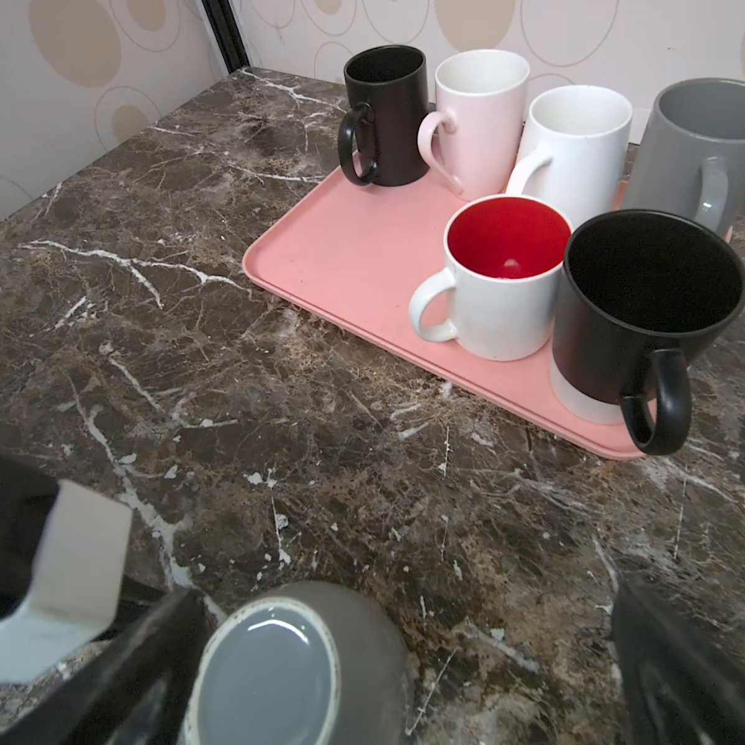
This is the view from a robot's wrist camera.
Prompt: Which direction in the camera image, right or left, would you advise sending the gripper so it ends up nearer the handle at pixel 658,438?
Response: Right

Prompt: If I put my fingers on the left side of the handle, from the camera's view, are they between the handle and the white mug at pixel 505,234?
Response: Yes

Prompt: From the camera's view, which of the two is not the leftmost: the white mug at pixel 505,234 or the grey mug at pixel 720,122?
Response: The grey mug

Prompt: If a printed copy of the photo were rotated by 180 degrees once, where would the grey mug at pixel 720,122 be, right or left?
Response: Left

